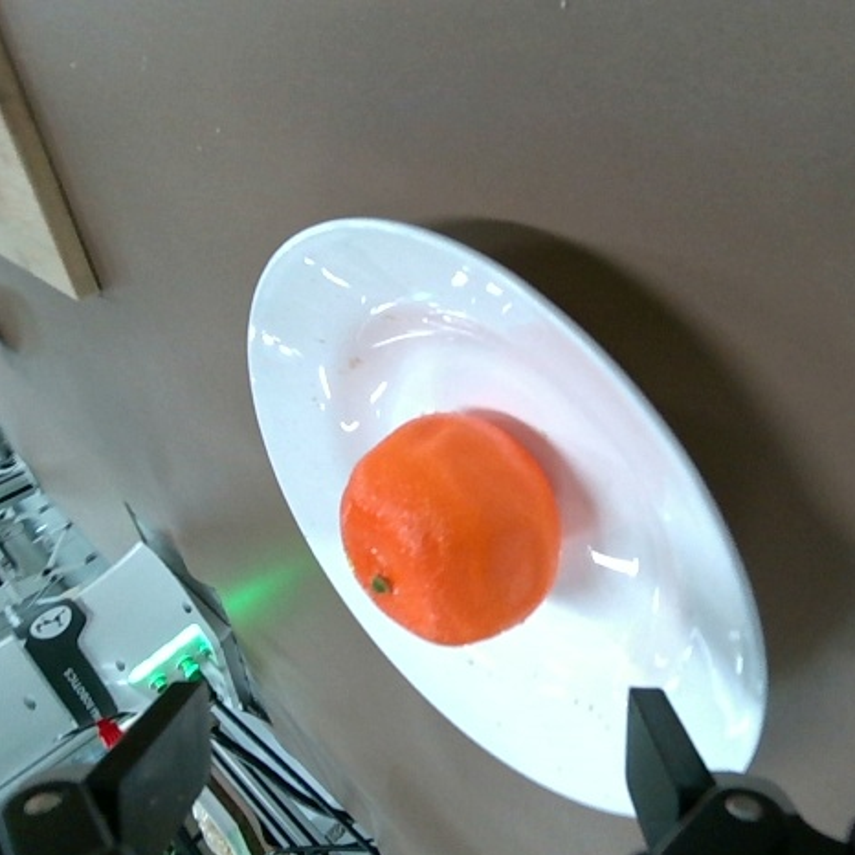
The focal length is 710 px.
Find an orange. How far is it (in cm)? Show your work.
Position in the image: (448, 505)
Endpoints: (381, 440), (525, 616)
Apparent size = √((525 - 381)² + (616 - 440)²) = 227 px
True size ≈ 6.9 cm
Depth = focal length × true size / apparent size = 710 × 6.9 / 227 = 21.6 cm
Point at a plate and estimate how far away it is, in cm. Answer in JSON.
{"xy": [382, 325], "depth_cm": 23.1}
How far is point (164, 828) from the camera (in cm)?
12.7
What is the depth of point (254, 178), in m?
0.280
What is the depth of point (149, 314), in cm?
43.2
